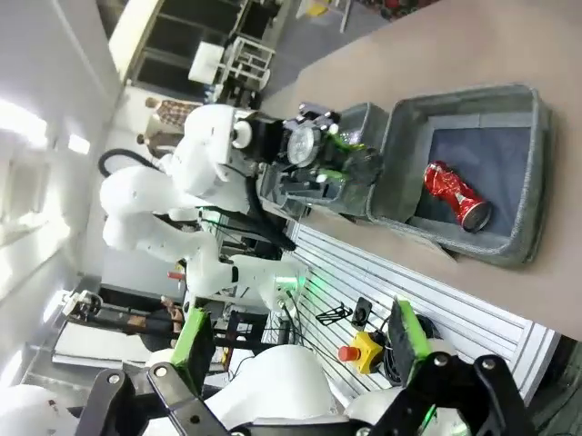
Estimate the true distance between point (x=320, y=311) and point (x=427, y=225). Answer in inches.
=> 22.7 inches
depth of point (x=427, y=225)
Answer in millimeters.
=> 517 millimeters
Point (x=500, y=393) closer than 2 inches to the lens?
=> no
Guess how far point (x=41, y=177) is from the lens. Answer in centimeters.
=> 278.6 centimeters
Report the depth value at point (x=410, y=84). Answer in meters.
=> 0.639 meters
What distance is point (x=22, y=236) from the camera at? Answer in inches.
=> 99.6 inches
